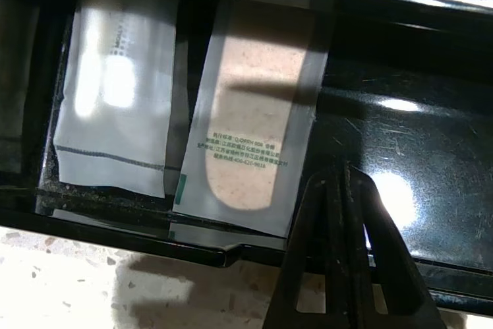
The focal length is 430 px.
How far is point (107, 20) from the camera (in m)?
0.129
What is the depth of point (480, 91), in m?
0.145
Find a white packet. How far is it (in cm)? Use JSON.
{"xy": [267, 51], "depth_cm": 13.8}
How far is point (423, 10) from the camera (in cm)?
9.2
